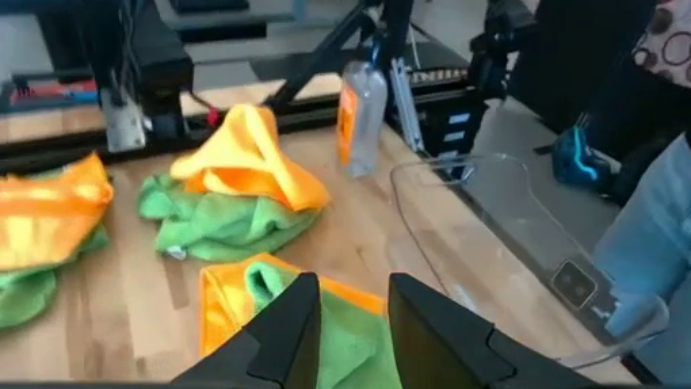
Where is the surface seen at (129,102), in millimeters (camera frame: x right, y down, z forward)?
(-352, -150, 696)

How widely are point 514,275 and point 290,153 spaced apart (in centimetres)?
35.8

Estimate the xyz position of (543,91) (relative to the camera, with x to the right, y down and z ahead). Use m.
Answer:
(1.126, -0.585, 2.607)

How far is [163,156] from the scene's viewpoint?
634 mm

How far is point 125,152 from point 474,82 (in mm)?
643

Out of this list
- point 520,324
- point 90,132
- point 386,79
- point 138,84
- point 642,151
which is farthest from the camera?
point 642,151

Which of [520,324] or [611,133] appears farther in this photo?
[611,133]

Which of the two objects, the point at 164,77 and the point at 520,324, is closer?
the point at 520,324

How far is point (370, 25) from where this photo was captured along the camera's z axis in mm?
554

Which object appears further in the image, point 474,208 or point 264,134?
point 474,208

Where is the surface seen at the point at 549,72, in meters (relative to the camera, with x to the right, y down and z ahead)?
(1.127, -0.675, 2.545)

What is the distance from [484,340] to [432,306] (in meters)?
0.015

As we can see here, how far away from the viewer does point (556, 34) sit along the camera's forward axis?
8.058ft

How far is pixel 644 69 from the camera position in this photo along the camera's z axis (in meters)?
2.125

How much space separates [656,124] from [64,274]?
242.9 centimetres

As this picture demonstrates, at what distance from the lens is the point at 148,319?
0.427 m

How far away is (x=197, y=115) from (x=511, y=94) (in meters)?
2.529

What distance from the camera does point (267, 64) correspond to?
271.7 cm

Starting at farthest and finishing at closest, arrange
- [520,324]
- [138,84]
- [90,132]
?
[90,132] → [138,84] → [520,324]

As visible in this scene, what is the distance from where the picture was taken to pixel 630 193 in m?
2.092

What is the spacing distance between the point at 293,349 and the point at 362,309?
368 mm

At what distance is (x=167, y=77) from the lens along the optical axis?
1.913 feet

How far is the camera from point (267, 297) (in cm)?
34.6
